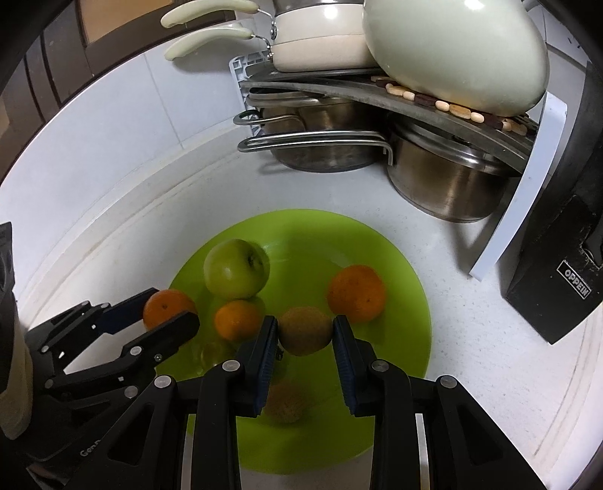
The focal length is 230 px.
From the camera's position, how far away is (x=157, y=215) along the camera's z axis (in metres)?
0.304

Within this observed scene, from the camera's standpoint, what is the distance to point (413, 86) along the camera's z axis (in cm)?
11.7

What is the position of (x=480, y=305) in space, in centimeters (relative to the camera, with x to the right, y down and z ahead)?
(15.3, 4.1, 15.7)

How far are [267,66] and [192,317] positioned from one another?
14.58 inches

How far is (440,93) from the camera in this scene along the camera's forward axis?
4.14 inches

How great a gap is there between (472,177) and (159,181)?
43.3 cm

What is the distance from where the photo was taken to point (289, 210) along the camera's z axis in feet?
0.736

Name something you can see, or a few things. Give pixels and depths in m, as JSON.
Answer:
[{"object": "smooth green apple", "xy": [236, 268], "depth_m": 0.163}, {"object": "glossy lime-green plate", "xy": [407, 264], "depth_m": 0.169}, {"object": "rough brown kiwi", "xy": [305, 332], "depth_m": 0.108}, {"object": "metal rack", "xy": [339, 85], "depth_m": 0.162}]

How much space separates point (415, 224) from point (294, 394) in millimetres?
194

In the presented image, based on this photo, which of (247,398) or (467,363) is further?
(467,363)

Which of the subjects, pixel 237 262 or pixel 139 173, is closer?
pixel 237 262

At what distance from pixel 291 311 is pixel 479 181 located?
203 millimetres

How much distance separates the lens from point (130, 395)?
0.201ft

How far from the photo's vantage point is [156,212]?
12.13 inches

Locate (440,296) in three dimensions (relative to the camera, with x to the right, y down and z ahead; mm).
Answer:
(114, 32, 170)

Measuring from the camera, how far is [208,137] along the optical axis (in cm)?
33.7

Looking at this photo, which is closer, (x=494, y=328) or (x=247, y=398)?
(x=247, y=398)

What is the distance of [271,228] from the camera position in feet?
0.725
